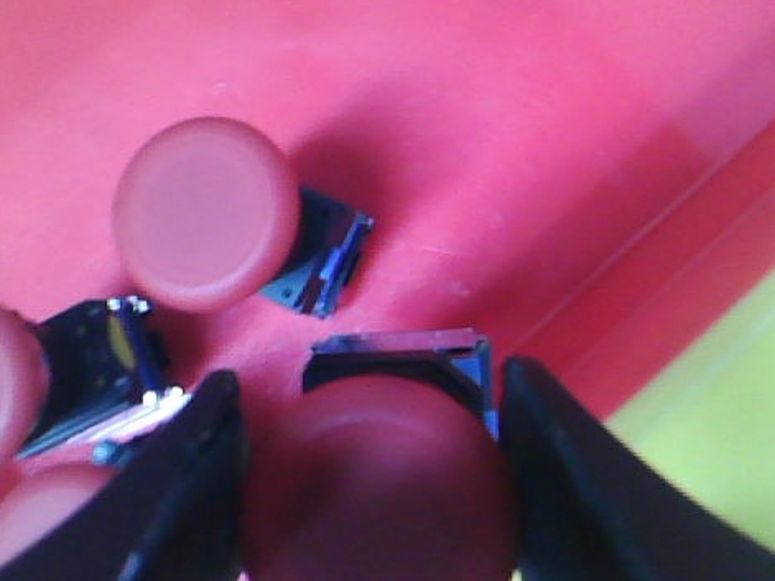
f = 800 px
The red round-capped button at pixel (208, 216) — how wide is it in reality?
Somewhere near 37 mm.
Looking at this photo, what's the depth of the red plastic tray at pixel (535, 30)?
Looks like 226 mm.
Looking at this photo, what's the depth of the red button at pixel (374, 514)?
98 mm or so.
